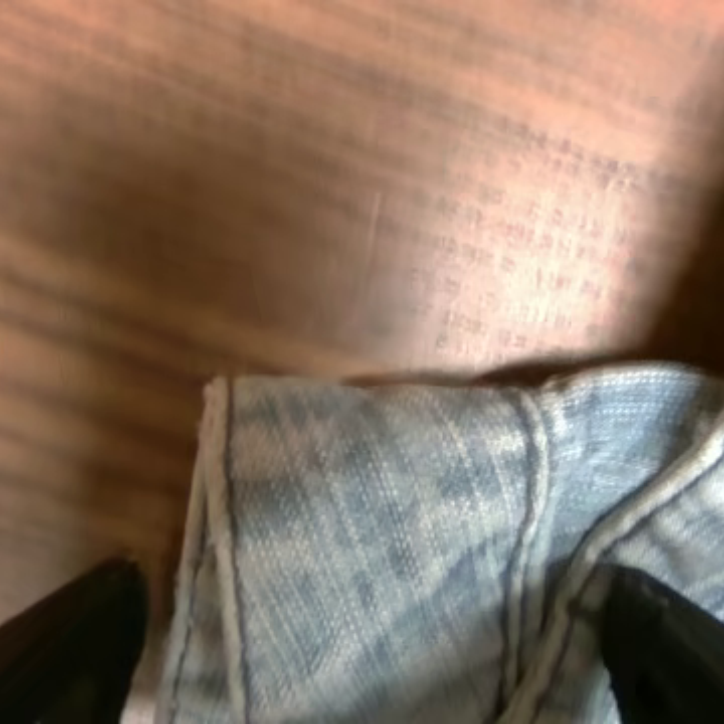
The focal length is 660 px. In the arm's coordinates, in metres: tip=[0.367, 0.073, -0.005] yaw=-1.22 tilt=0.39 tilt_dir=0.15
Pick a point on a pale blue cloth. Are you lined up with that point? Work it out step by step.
Pale blue cloth: pixel (415, 511)
Going straight down, the gripper lands at: (374, 595)
Gap right in the picture ≈ 0.005 m
Gap up in the picture ≈ 0.014 m
Picture right, in the arm's axes = (cos(yaw), sin(yaw)) = (cos(-1.22), sin(-1.22)) = (0.344, -0.939)
Picture up, in the arm's axes = (-sin(yaw), cos(yaw)) = (0.939, 0.344)
Move = gap right * picture right + gap up * picture up = 0.005 * (0.344, -0.939) + 0.014 * (0.939, 0.344) = (0.015, 0.000) m
New position = tip + move = (0.367, 0.073) + (0.015, 0.000) = (0.382, 0.073) m
Distance to move = sqrt(0.015^2 + 0.000^2) = 0.015 m
Lined up (within 0.02 m)? 0.015 < 0.02, so yes
